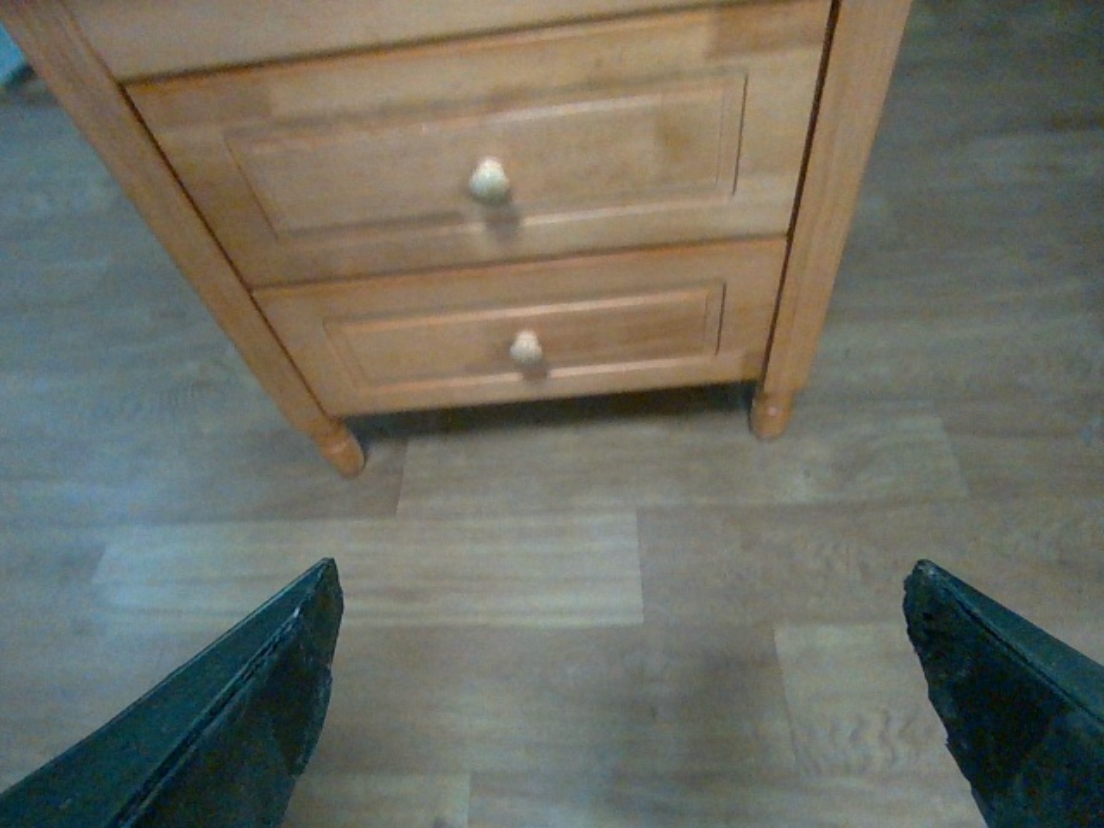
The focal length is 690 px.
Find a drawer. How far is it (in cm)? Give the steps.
Pixel: (642, 130)
Endpoints: (182, 179), (810, 113)
Span in the image = √((810 − 182)² + (179 − 113)²) = 631 px
Physical span ≈ 36.4 cm
Distance = focal length × physical span ÷ span in the image = 690 × 36.4 ÷ 631 = 39.8 cm
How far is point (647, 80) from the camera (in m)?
0.363
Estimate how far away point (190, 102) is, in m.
0.365
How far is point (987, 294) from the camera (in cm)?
72.0
